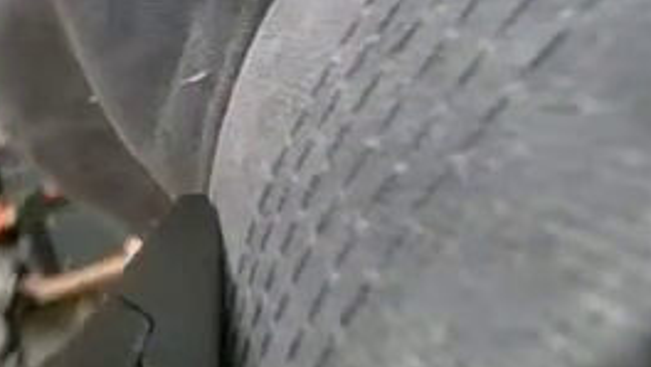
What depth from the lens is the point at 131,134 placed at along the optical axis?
0.123 meters

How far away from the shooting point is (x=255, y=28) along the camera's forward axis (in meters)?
0.102

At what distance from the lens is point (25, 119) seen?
0.139 meters

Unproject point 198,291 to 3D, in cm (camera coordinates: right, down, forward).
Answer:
(-1.2, 1.0, 7.5)

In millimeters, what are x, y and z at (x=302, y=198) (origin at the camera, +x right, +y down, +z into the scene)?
(-3, 1, 78)

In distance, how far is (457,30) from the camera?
0.069m

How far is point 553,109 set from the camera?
6.3 centimetres

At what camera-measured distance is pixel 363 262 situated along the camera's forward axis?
0.071m

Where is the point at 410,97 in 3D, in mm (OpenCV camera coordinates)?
(7, -8, 71)

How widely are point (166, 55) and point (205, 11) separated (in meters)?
0.010

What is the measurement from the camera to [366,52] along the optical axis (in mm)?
77

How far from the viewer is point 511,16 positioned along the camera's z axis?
6.6 cm

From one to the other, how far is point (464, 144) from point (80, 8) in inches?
2.98

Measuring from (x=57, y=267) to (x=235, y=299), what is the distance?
2.229 metres

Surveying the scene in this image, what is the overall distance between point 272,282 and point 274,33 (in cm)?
3.0

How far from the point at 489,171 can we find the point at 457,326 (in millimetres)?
12

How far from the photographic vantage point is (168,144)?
0.388 ft

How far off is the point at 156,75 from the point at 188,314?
0.056m
